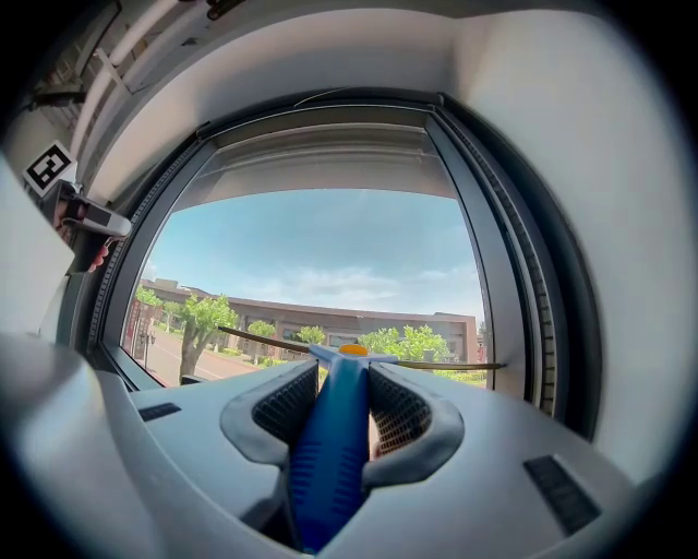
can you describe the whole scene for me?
a gripper is holding a blue-handled tool with a thin bar across its top, in front of a dark-framed window. outside there are green trees and a long low building under a blue sky with some clouds. on the left, another gripper-like device with a black and white square marker is partly in view.
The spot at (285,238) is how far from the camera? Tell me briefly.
It's roughly 37.4 centimeters from the lens.
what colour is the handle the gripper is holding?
it's blue.
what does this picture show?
a gripper holding a squeegee-like tool up to a window that looks out on trees and a building.
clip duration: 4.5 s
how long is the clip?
the clip is 4.5 s long.
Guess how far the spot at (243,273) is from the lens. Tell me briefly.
I'd estimate 36.5 centimeters.
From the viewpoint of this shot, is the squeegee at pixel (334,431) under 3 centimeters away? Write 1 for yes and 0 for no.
0
